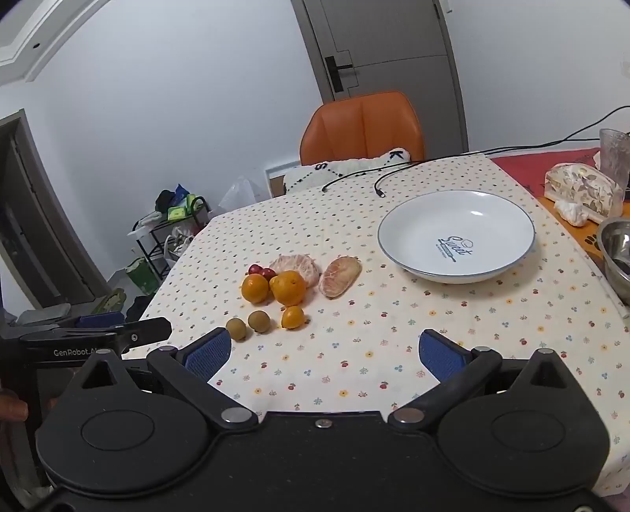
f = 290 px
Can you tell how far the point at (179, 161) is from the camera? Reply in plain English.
Maybe 1.81 m.

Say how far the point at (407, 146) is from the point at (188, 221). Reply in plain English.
They're about 1.55 m apart.

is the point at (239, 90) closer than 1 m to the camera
Nope.

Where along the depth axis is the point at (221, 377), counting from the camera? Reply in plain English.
0.30 m from the camera.

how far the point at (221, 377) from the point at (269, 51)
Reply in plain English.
Close to 1.80 m.

